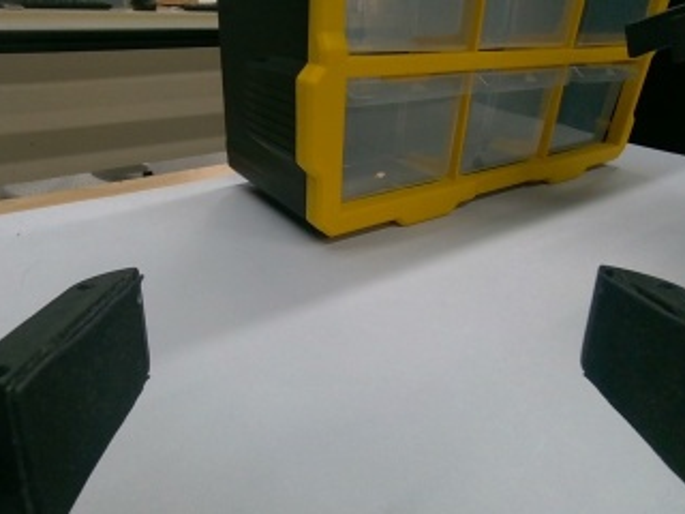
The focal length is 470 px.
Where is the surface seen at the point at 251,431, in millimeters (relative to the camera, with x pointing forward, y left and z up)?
(182, 36, -69)

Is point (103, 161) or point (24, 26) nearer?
point (24, 26)

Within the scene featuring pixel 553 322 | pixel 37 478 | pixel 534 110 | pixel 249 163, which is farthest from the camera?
pixel 534 110

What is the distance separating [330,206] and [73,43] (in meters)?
0.812

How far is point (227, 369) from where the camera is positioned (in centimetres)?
21.2

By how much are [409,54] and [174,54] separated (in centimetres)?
121.8

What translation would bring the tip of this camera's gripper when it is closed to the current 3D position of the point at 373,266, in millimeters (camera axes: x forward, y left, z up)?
(190, -17, 1)

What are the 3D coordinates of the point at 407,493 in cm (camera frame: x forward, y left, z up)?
(16.3, -2.3, -8.3)

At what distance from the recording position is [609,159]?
0.504 meters

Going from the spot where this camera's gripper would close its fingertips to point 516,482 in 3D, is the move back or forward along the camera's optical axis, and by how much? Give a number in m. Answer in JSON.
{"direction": "forward", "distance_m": 0.056}

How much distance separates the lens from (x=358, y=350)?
23.0 centimetres

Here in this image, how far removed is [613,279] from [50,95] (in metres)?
1.403

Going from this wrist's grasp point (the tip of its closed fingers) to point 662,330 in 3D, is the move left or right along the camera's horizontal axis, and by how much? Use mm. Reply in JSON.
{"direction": "right", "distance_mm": 50}

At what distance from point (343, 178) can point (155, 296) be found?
0.145 meters

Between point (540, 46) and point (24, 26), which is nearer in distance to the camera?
point (540, 46)

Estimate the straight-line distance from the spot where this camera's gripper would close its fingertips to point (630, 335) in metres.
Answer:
0.057

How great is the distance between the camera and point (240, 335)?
235 mm

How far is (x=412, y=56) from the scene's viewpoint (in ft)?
0.986

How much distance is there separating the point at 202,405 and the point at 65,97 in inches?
50.64

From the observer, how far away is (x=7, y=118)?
1.116 meters

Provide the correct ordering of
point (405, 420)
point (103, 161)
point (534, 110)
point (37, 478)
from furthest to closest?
point (103, 161) > point (534, 110) > point (405, 420) > point (37, 478)

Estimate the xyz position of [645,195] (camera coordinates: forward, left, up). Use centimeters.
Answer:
(44.0, -27.6, 5.6)

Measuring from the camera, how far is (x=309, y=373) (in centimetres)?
21.3

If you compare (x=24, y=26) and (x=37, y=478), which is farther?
(x=24, y=26)

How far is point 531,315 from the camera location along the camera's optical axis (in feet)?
0.862

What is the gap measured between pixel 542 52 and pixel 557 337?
24.7 centimetres

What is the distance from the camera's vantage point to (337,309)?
260mm
